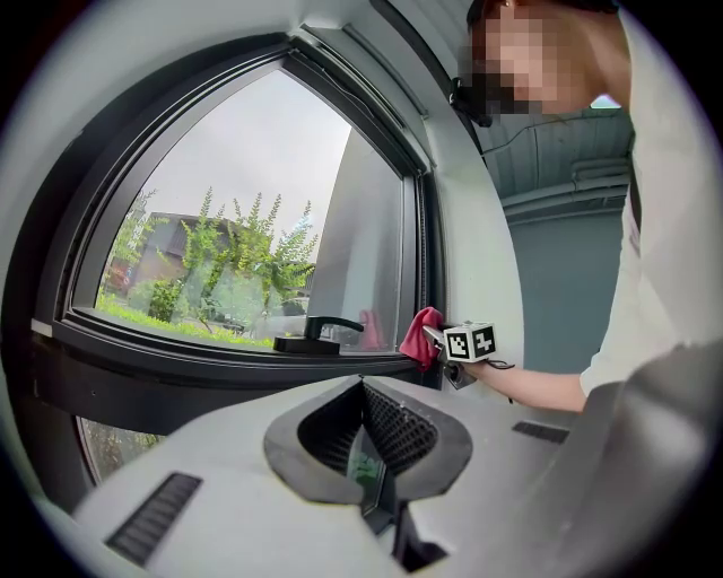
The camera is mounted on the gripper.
depth to pixel (255,243) ... 0.273 m
range to pixel (342,211) ... 0.442 m
closer: pixel (301,286) or pixel (270,261) ... Pixel (270,261)
closer one (pixel (205,357), pixel (238,196)) ... Pixel (205,357)
pixel (394,347) depth (from camera) ... 0.504 m
